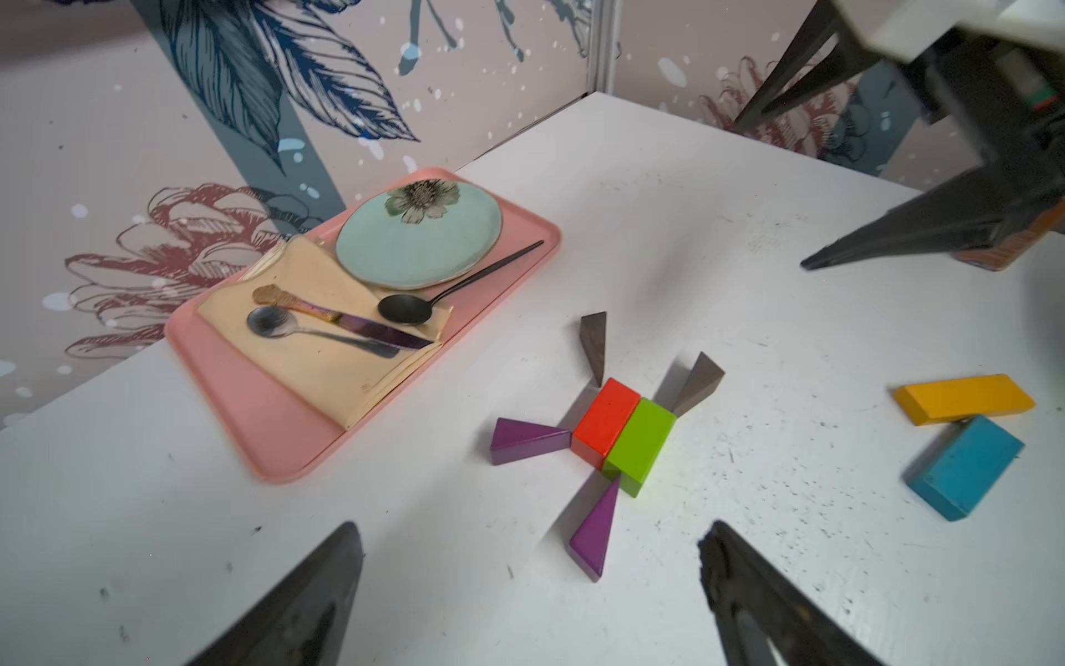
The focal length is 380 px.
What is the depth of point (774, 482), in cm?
28.6
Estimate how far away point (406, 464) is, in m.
0.305
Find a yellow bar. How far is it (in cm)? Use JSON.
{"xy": [941, 400], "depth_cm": 30.7}
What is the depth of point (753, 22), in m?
0.575
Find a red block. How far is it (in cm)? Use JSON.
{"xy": [615, 403], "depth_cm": 29.9}
